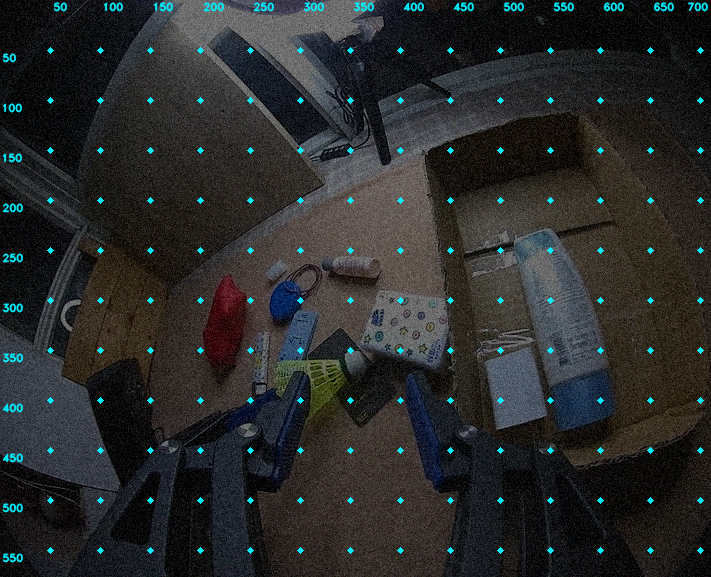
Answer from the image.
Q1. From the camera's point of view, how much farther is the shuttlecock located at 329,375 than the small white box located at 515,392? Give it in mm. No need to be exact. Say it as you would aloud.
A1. Eighty-five millimetres

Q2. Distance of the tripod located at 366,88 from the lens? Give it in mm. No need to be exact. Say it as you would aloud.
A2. Two hundred seventy-nine millimetres

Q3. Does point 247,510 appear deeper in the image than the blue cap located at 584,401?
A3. No

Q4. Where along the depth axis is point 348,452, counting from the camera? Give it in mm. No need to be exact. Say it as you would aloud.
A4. Two hundred twenty-three millimetres

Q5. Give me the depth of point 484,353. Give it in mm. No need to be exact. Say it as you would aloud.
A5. One hundred eighty-nine millimetres

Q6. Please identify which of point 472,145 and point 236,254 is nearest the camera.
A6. Point 472,145

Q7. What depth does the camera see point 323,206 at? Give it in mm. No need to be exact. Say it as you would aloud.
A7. Three hundred eighty millimetres

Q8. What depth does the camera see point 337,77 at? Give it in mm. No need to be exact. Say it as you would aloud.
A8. Three hundred twenty-seven millimetres

